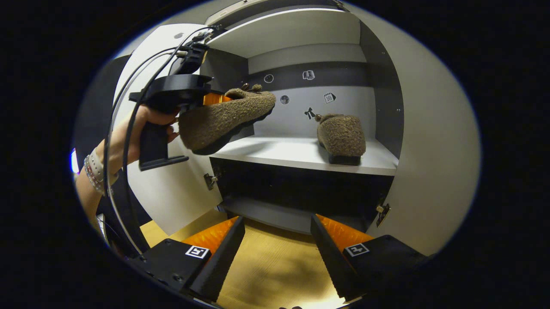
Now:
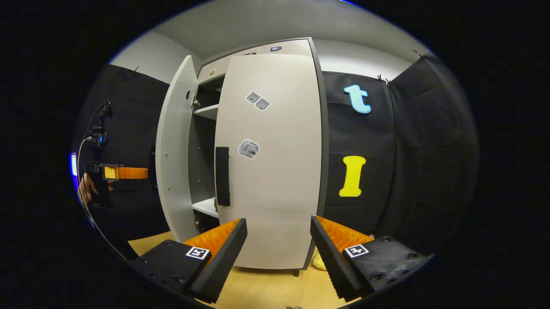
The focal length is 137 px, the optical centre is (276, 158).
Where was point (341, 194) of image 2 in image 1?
hidden
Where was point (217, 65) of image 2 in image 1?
out of view
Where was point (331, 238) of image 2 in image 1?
on the gripper
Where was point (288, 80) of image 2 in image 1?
out of view
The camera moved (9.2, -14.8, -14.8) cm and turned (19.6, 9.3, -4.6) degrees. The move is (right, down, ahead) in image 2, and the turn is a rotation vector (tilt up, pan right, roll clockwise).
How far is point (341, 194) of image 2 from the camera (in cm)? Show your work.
In image 1: hidden, so can't triangulate
Depth by eye ≈ 85.8 cm
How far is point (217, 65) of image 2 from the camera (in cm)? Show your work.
In image 1: out of view, so can't triangulate
Depth by eye ≈ 44.5 cm
